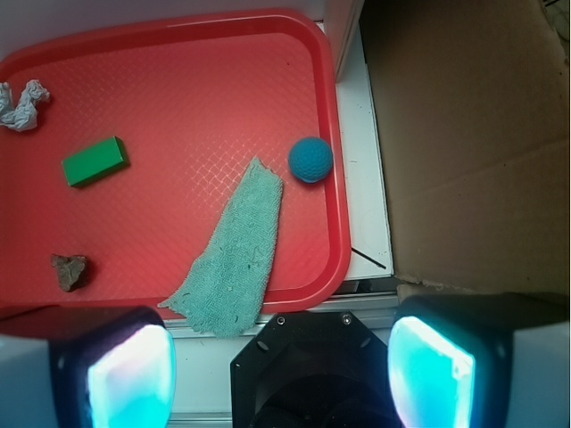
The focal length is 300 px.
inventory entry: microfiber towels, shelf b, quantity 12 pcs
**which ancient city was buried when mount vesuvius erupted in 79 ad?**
pompeii (herculaneum too)

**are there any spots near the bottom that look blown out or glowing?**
yes, bright cyan-white glows on the gripper fingers

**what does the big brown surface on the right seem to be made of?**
it looks like it's made of cardboard.

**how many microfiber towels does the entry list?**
12 pcs

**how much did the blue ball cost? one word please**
unknown

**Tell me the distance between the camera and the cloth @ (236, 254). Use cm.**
Approx. 28.2 centimeters

